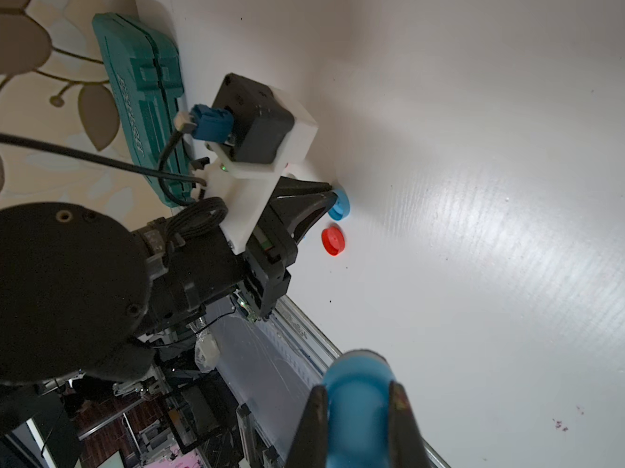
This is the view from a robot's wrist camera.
i need the depth for the blue stamp at (355, 432)
=> 2.9 in.
What's the extra depth of pixel (135, 85) beyond pixel (606, 403)?
=> 11.7 in.
Pixel (25, 86): how much farther than pixel (515, 74)?
=> 15.9 in.
In this picture, how far from the camera is pixel (616, 238)?
=> 5.0 in.
How far off is pixel (519, 342) from whoever took this picture?
=> 7.2 in.
Estimate the camera's range to pixel (51, 175).
=> 24.0 in.
